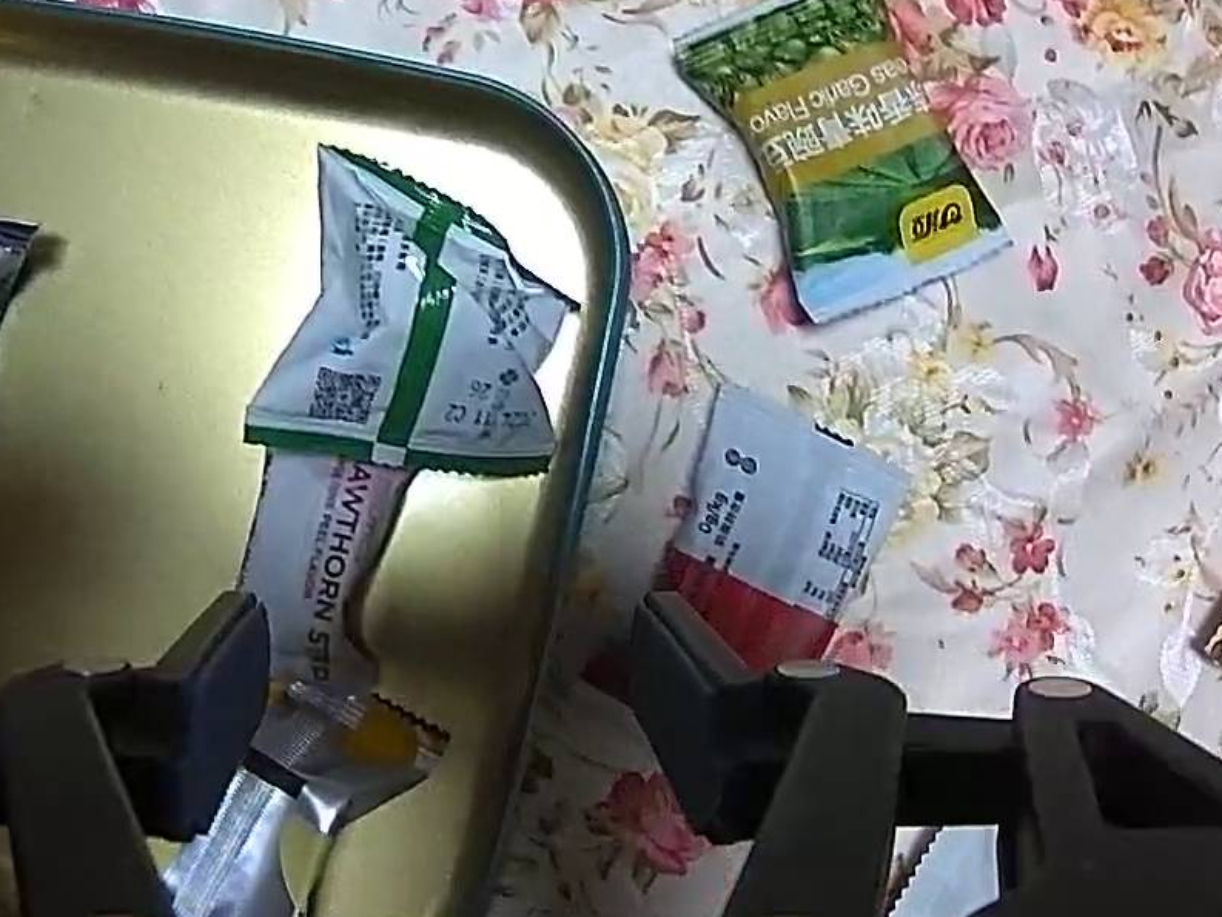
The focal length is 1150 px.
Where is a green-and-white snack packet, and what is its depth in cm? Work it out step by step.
Position in the image: (415, 359)
Opposite edges: (390, 466), (462, 206)
Size in the image = sqrt((462 - 390)**2 + (466 - 206)**2) = 270 px
Physical size ~ 5.6 cm
Depth = focal length * physical size / size in the image = 1150 * 5.6 / 270 = 23.9 cm
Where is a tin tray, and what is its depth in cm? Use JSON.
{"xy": [159, 150], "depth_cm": 25.9}
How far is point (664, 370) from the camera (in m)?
0.246
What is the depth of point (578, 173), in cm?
23.4
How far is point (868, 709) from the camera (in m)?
0.086
